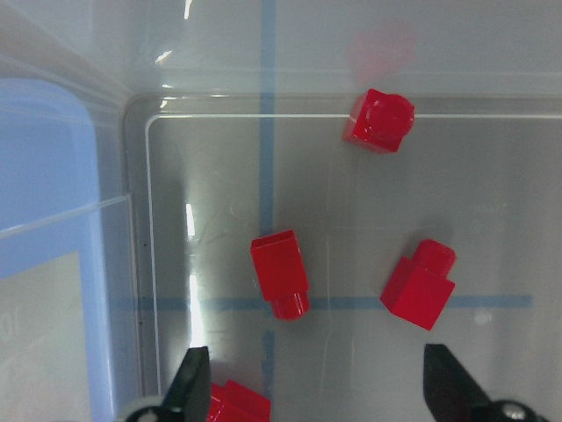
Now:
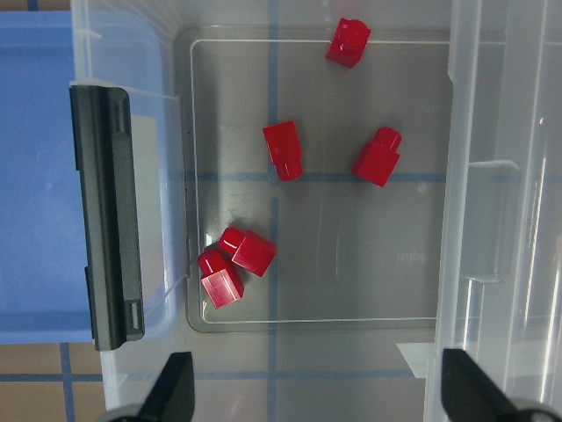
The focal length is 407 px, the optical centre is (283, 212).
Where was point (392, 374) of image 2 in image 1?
out of view
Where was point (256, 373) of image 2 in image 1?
out of view
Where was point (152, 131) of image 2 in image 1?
[70, 275]
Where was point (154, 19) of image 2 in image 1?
[80, 96]
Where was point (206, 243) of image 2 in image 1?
hidden
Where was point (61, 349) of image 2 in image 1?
out of view
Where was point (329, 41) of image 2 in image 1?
[350, 117]
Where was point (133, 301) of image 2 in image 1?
out of view
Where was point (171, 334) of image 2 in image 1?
out of view
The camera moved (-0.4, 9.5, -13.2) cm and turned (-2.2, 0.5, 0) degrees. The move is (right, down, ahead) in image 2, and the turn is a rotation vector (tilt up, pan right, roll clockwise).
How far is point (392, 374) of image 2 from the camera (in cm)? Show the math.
In image 1: out of view, so can't triangulate
Depth ≈ 48.4 cm
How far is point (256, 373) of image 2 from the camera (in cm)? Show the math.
In image 1: out of view, so can't triangulate
Depth ≈ 47.8 cm
